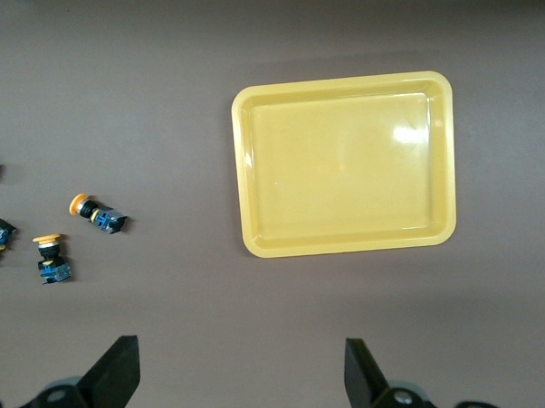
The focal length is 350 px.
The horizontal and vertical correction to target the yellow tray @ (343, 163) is 13.5 cm right and 10.1 cm up.
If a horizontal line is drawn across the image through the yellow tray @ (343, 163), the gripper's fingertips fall below it.
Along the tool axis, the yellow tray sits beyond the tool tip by 41.2 cm.
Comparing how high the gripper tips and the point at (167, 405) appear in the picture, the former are higher.
